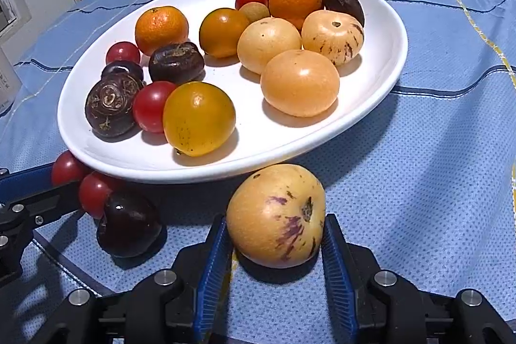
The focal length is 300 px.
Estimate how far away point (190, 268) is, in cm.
8.3
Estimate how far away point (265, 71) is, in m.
0.163
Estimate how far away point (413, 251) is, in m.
0.106
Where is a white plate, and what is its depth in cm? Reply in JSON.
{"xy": [265, 138], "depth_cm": 15.8}
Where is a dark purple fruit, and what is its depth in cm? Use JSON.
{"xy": [129, 227], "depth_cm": 11.5}
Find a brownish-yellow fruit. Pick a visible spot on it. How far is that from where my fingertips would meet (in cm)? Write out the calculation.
Where the fingertips would meet: pixel (279, 229), depth ~ 12.9 cm
Brownish-yellow fruit: pixel (276, 214), depth ~ 9.9 cm
Ahead = object depth - fingertip depth = 9.9 - 12.9 = -3.0 cm
Right of the fingertips ~ -0.1 cm
Down from the fingertips ~ -1.4 cm
Total distance = sqrt(ahead**2 + right**2 + down**2) = sqrt((-3.0)**2 + (-0.1)**2 + (-1.4)**2) = 3.3 cm
